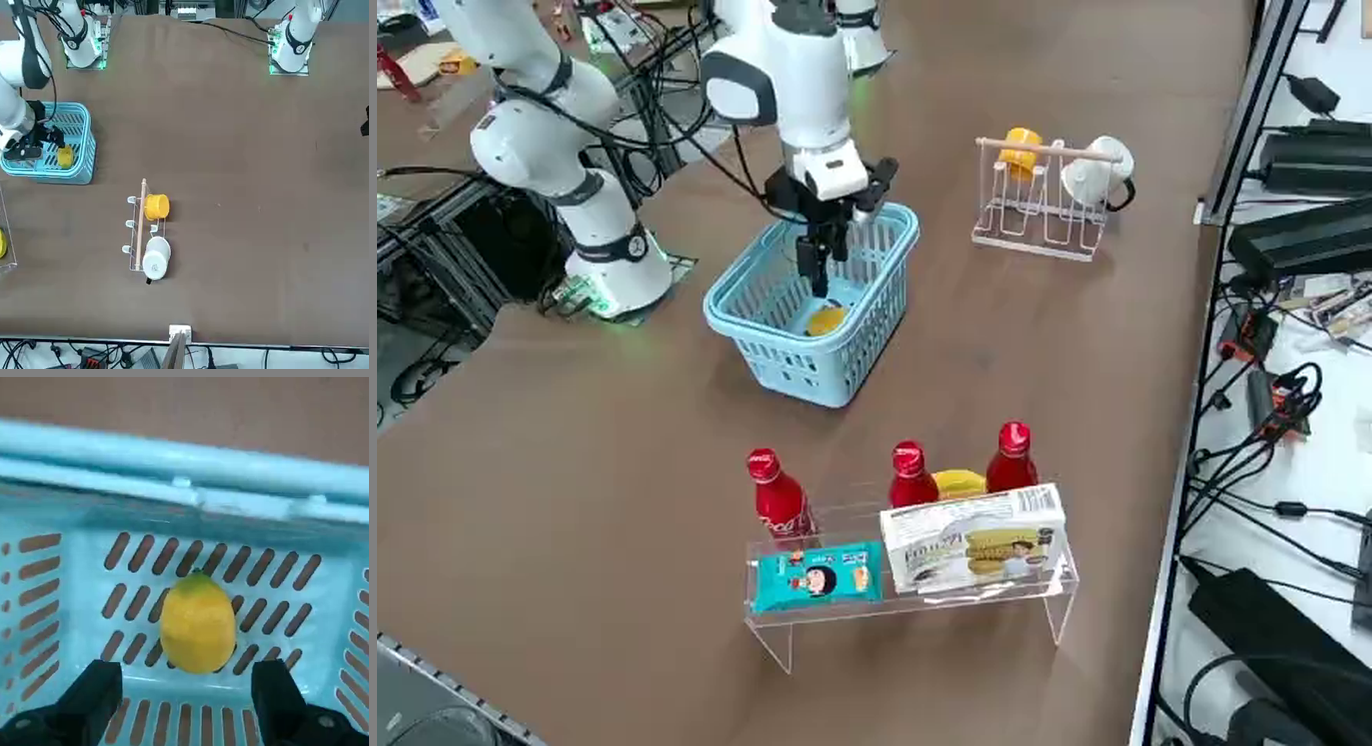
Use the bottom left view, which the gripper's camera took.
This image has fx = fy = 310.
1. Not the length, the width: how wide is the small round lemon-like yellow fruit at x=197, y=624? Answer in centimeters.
Just about 6.1 cm.
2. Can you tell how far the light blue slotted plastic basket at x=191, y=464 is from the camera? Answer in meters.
0.094 m, roughly.
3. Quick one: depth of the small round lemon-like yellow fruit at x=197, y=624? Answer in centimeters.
About 23.5 cm.
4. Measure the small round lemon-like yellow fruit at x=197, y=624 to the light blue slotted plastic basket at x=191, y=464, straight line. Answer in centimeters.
Somewhere around 15.9 cm.
